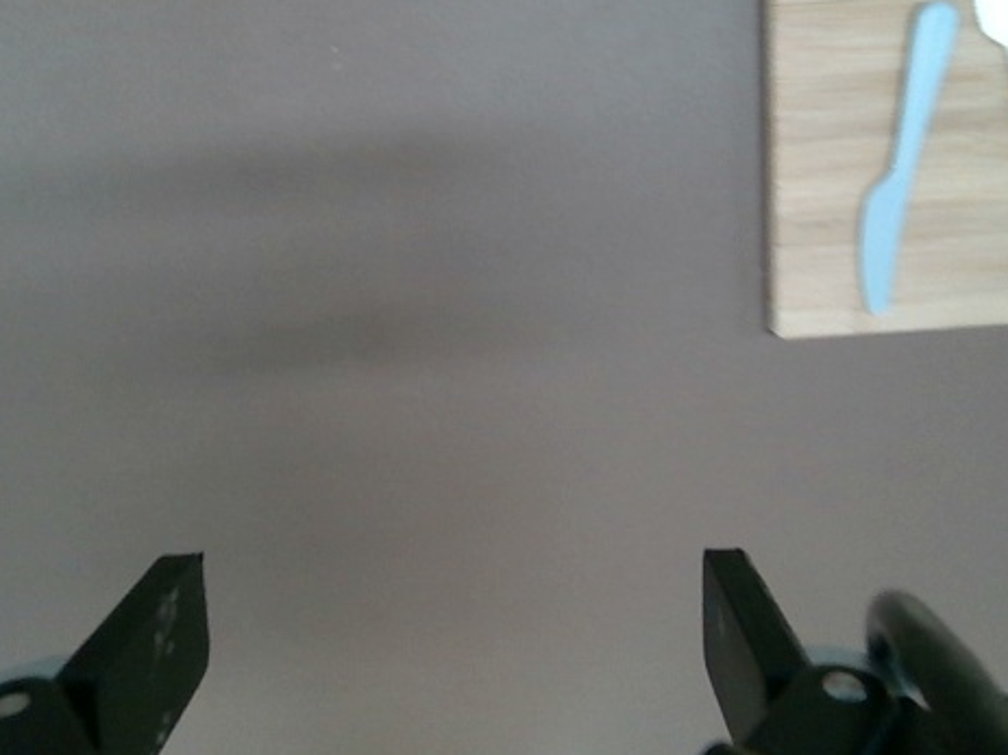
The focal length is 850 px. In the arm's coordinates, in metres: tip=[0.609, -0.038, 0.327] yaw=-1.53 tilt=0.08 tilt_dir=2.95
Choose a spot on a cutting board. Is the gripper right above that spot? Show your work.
Cutting board: at (985, 103)
Spot straight below the gripper: (495, 253)
Error right in the picture ≈ 0.270 m
Error up in the picture ≈ 0.081 m
Picture right, in the arm's axes = (cos(yaw), sin(yaw)) = (cos(-1.53), sin(-1.53)) = (0.041, -0.999)
Picture up, in the arm's axes = (-sin(yaw), cos(yaw)) = (0.999, 0.041)
Move = error right * picture right + error up * picture up = 0.270 * (0.041, -0.999) + 0.081 * (0.999, 0.041) = (0.092, -0.266) m
Target = tip + move = (0.609, -0.038) + (0.092, -0.266) = (0.701, -0.304) m
Distance to move = sqrt(0.092^2 + (-0.266)^2) = 0.281 m
Lined up (within 0.02 m)? 0.281 >= 0.02, so no
